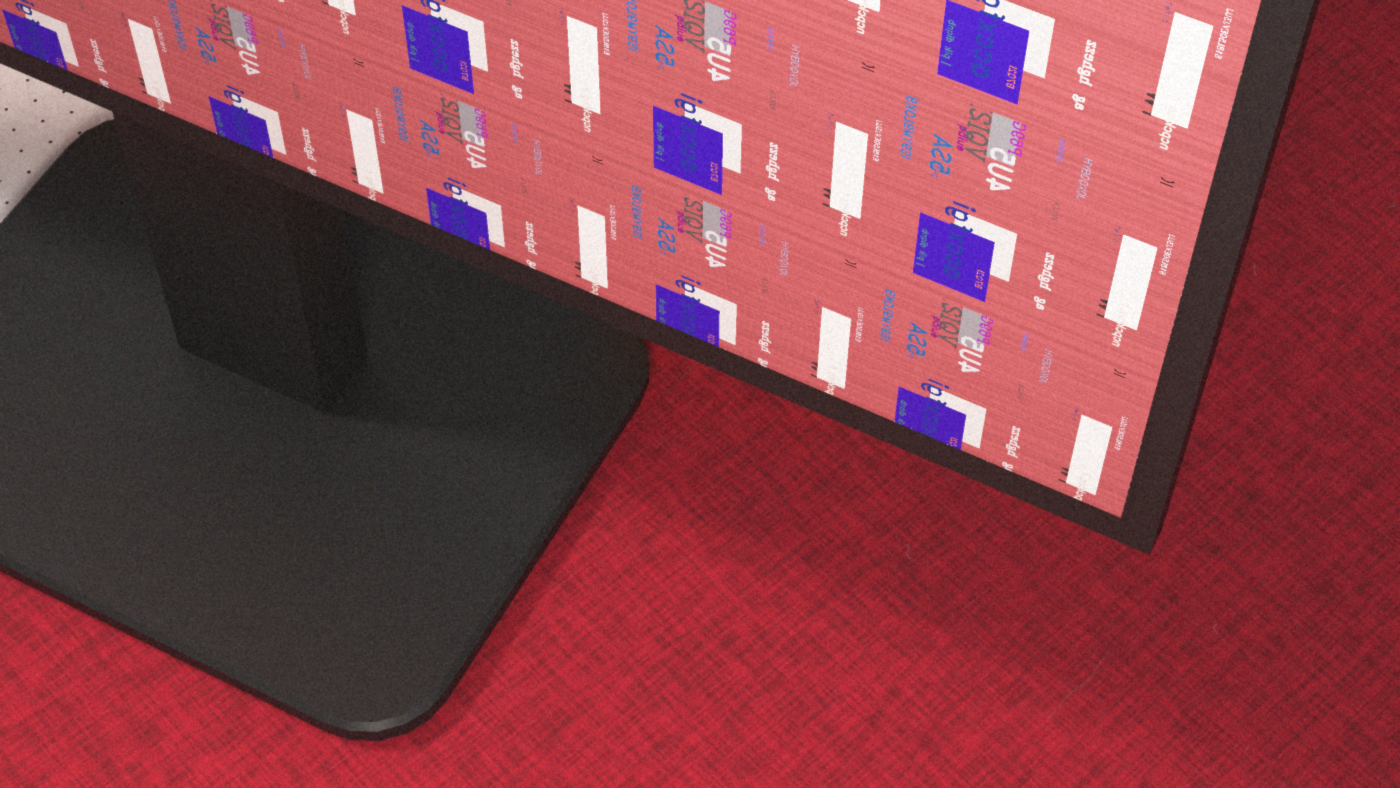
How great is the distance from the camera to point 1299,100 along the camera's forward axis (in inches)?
34.19

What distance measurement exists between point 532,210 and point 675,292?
41 mm

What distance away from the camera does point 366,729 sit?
0.717 metres

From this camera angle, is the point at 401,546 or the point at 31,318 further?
the point at 31,318

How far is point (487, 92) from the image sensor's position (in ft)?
1.926

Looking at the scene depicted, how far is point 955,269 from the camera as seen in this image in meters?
0.552

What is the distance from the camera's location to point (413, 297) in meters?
0.804

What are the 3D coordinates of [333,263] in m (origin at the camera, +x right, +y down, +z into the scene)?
(-0.109, -0.039, 0.740)

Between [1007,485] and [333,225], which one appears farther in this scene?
[333,225]

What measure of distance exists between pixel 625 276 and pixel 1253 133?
7.47 inches

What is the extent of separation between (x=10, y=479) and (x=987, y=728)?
30.6 centimetres

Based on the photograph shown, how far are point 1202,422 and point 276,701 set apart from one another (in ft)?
0.989

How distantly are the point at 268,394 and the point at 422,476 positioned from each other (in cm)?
5.9

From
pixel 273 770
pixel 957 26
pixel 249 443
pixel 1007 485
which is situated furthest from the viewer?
pixel 249 443

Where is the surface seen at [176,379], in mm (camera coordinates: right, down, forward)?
(-165, -5, 786)

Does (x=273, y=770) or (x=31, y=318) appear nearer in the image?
(x=273, y=770)

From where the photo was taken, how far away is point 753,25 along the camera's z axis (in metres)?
0.522

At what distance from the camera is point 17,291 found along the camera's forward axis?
80.5 centimetres

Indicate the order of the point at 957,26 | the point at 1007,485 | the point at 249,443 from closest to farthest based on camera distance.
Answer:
1. the point at 957,26
2. the point at 1007,485
3. the point at 249,443

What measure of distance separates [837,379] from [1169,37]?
0.163 m

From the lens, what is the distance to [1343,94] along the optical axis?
0.870m

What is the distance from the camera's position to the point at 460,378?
78.6 cm

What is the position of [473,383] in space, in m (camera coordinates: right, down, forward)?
(-0.071, -0.003, 0.785)
